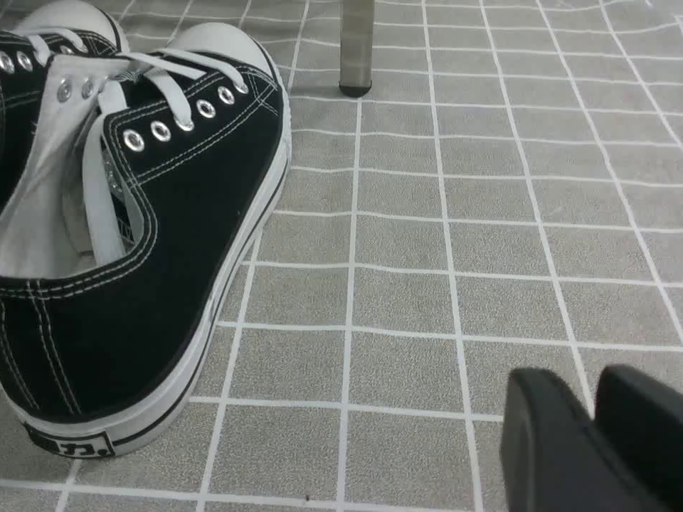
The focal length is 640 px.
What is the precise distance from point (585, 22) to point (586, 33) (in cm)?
2.2

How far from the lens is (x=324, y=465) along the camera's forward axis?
0.801 ft

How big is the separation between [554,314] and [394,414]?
0.309 ft

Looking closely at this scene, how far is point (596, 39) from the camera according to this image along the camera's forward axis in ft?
1.694

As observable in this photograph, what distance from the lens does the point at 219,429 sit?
0.256 meters

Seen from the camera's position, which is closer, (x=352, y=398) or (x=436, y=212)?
(x=352, y=398)

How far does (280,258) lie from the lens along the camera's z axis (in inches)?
13.11

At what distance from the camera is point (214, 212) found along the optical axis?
0.276 meters

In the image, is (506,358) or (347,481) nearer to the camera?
(347,481)

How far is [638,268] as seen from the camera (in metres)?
0.326

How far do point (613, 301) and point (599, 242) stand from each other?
0.044 m

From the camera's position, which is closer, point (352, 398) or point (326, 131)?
point (352, 398)

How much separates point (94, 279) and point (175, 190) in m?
0.057

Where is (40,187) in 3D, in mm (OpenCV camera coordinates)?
(-114, -26, 241)

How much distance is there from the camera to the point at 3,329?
0.204 m

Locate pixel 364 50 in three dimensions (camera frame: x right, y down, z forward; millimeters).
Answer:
(15, -138, 435)

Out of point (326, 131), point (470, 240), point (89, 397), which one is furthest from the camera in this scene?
point (326, 131)

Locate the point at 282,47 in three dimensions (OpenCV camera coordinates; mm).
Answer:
(-47, -168, 521)

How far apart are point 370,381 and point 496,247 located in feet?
0.362

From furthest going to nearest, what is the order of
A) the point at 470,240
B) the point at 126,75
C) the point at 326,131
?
the point at 326,131
the point at 470,240
the point at 126,75

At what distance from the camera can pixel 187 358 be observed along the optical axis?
253mm

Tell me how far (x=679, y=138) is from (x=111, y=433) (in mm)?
373

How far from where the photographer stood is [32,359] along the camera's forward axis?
209 millimetres
